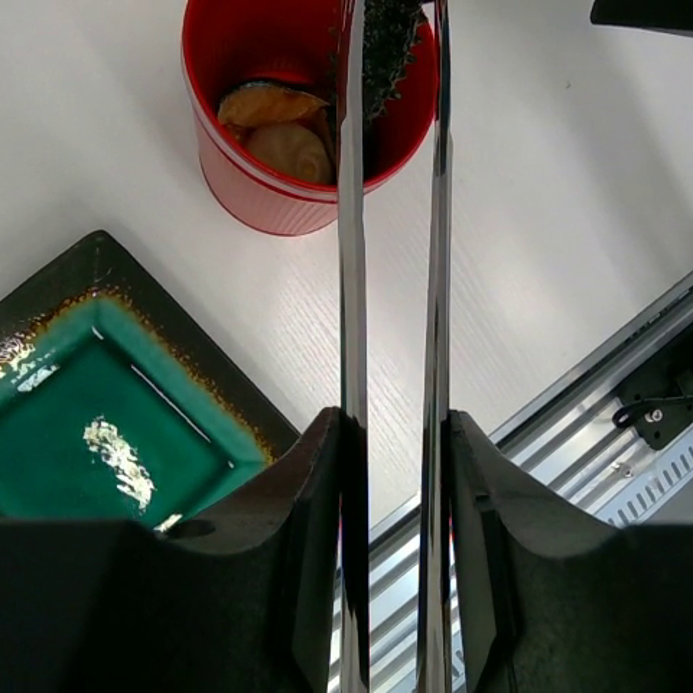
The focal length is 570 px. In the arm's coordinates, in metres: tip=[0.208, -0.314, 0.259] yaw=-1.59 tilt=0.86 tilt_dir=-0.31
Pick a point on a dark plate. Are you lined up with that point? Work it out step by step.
Dark plate: pixel (93, 403)
Going straight down, the gripper lands at: (286, 361)
Error right in the picture ~ -0.118 m
Error up in the picture ~ -0.024 m
Picture right, in the arm's axes = (cos(yaw), sin(yaw)) = (cos(-1.59), sin(-1.59)) = (-0.019, -1.000)
Picture up, in the arm's axes = (-sin(yaw), cos(yaw)) = (1.000, -0.019)
Move = error right * picture right + error up * picture up = -0.118 * (-0.019, -1.000) + (-0.024) * (1.000, -0.019) = (-0.022, 0.118) m
Goal = tip + move = (0.208, -0.314) + (-0.022, 0.118) = (0.186, -0.196) m
Length of the move = sqrt((-0.022)**2 + 0.118**2) = 0.120 m
Lined up (within 0.02 m)? 0.120 >= 0.02, so no
